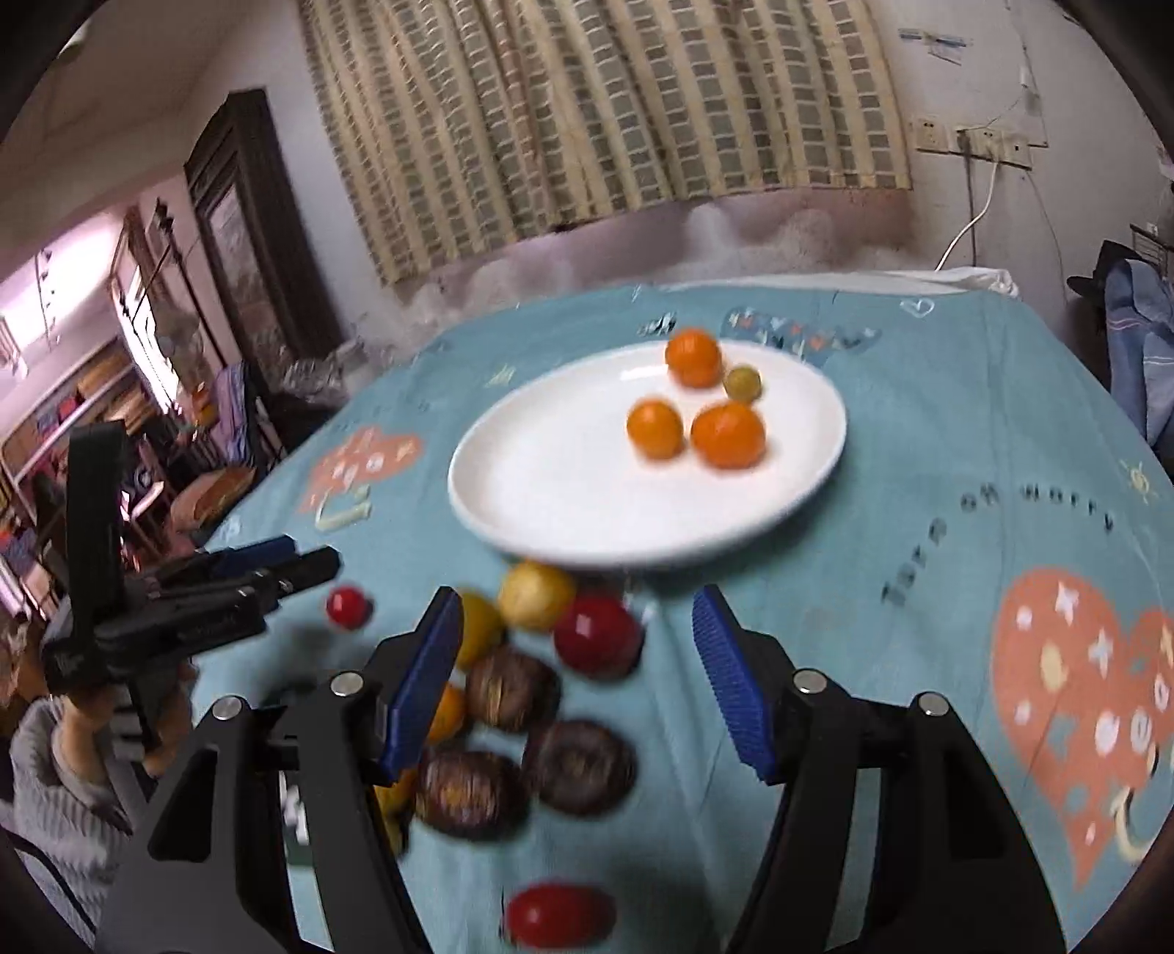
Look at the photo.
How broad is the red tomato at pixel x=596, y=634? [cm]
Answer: 3.7 cm
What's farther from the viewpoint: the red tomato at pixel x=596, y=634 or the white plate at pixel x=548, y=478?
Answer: The white plate
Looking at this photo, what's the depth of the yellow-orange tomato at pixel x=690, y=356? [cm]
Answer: 33.0 cm
